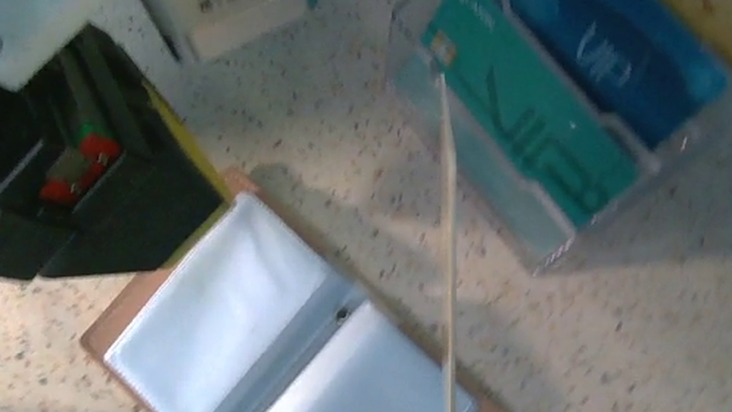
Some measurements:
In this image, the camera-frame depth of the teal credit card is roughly 19.9 centimetres.
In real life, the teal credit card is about 9.1 centimetres long.
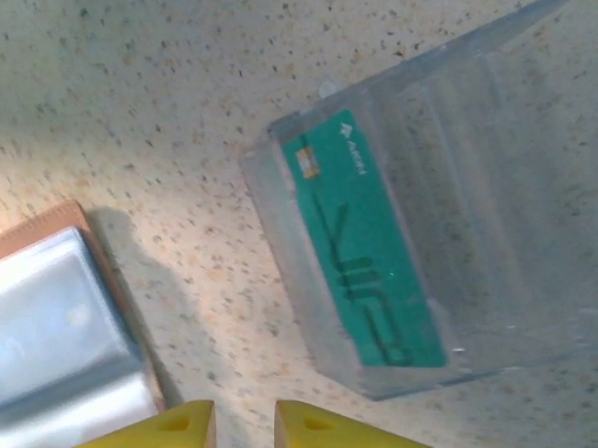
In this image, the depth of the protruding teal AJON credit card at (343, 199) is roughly 16.6 centimetres.
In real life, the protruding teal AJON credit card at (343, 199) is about 9.3 centimetres long.
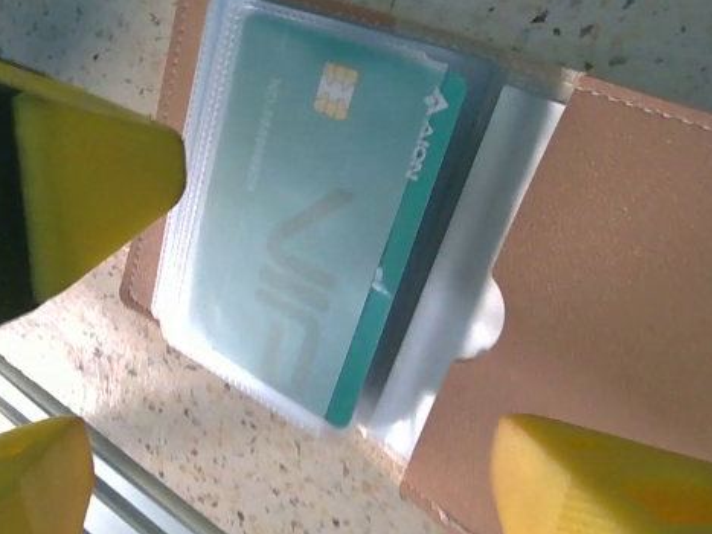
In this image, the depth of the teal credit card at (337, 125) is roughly 13.1 centimetres.
